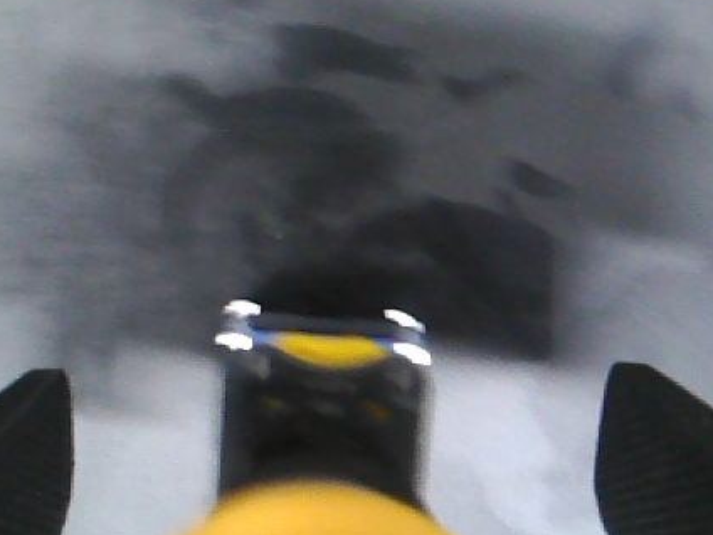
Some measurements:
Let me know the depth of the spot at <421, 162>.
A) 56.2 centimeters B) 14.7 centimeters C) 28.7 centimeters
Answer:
B
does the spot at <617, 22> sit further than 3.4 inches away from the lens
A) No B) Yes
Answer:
B
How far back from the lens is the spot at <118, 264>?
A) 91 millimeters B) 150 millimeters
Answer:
B
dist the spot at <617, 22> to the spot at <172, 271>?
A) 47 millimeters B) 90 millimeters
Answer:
B
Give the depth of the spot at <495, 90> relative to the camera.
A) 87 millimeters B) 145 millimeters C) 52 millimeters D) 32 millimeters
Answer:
B
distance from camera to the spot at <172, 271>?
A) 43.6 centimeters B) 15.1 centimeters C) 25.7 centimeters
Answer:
B
